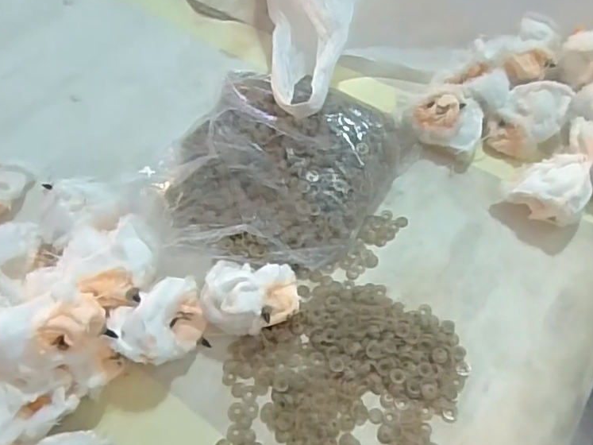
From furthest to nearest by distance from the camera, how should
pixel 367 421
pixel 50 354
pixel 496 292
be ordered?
pixel 496 292
pixel 367 421
pixel 50 354

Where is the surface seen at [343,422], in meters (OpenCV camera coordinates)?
(0.027, 0.117, 0.321)

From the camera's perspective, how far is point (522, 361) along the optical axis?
0.333 meters

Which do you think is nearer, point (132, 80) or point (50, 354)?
point (50, 354)

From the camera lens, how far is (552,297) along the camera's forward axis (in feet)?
1.166

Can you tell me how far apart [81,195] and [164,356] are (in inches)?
5.67

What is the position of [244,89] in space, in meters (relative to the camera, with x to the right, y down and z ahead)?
(-0.040, -0.103, 0.423)

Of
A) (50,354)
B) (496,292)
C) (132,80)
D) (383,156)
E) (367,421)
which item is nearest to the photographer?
(50,354)

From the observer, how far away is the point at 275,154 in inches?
15.51

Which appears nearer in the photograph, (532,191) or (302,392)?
(302,392)

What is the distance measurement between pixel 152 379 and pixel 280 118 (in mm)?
200

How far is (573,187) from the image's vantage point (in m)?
0.359

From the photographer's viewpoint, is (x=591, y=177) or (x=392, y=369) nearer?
(x=392, y=369)

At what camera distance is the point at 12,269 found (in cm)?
36.8

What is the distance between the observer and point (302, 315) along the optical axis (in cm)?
35.6

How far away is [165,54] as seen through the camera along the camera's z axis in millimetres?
524

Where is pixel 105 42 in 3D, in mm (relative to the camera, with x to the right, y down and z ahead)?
(-187, -176, 536)

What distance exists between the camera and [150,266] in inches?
13.93

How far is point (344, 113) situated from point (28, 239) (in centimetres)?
24.2

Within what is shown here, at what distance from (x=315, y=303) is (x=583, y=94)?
0.260m

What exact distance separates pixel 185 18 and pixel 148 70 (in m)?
0.072

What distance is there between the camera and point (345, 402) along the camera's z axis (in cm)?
32.5

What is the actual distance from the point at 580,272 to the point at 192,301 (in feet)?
0.842
